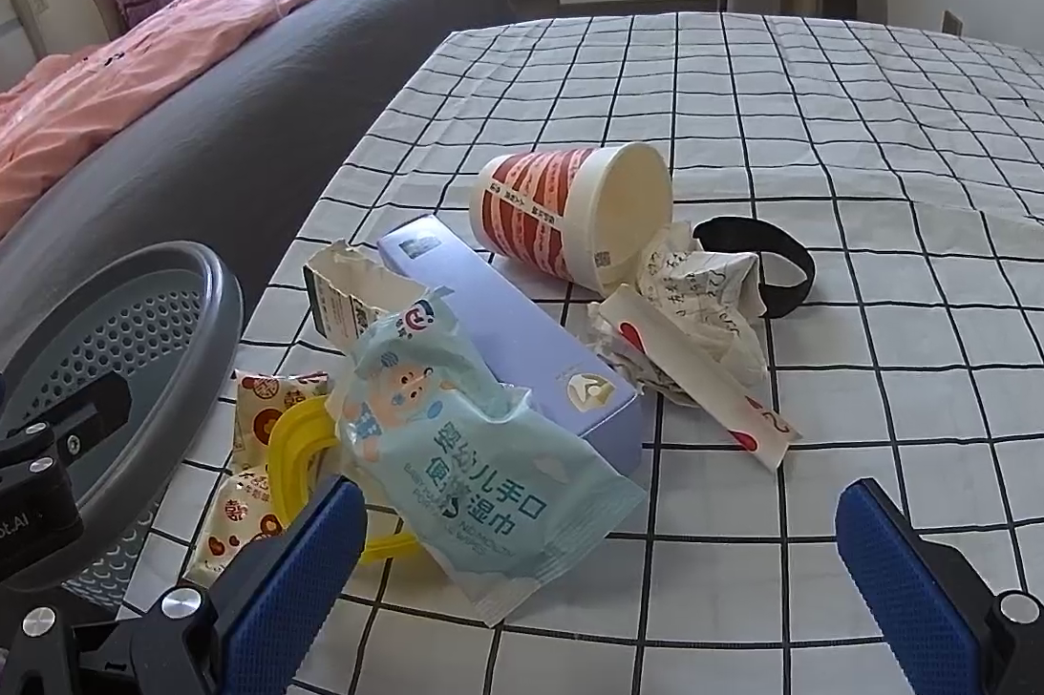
Q: Would the light-blue wet-wipe pack near (503, 494) need a longer hook than the red-and-white paper cup near (578, 214) to pull it in to the camera? Return JSON.
A: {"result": "no"}
Q: If the true camera distance of the light-blue wet-wipe pack near (503, 494) were mistakenly recorded as the distance of the red-and-white paper cup near (578, 214), would the recorded value for the red-and-white paper cup near (578, 214) be too high or too low? Return JSON.
A: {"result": "too low"}
